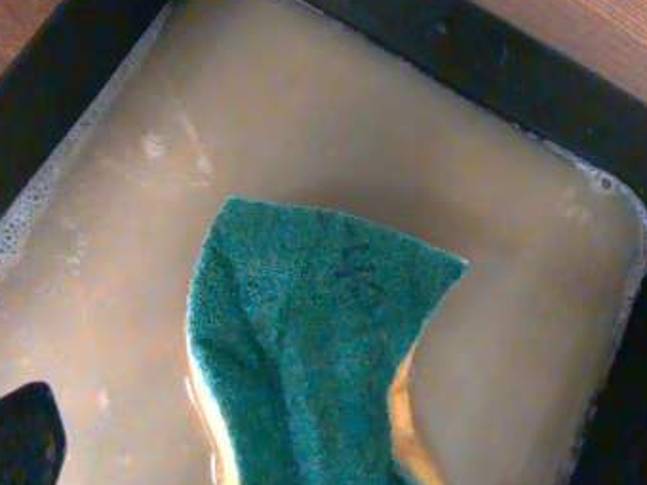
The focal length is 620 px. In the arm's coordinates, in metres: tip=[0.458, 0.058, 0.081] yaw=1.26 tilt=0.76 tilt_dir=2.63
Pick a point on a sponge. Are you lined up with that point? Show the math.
Sponge: at (320, 288)
Going straight down, the gripper lands at: (321, 400)
Error right in the image: about -0.001 m
Error up in the image: about 0.027 m
Image right, in the arm's axes = (cos(yaw), sin(yaw)) = (cos(1.26), sin(1.26)) = (0.306, 0.952)
Image up, in the arm's axes = (-sin(yaw), cos(yaw)) = (-0.952, 0.306)
Move = error right * image right + error up * image up = -0.001 * (0.306, 0.952) + 0.027 * (-0.952, 0.306) = (-0.026, 0.007) m
Goal = tip + move = (0.458, 0.058) + (-0.026, 0.007) = (0.432, 0.065) m
Distance to move = sqrt((-0.026)^2 + 0.007^2) = 0.027 m
Lined up (within 0.02 m)? 0.027 >= 0.02, so no
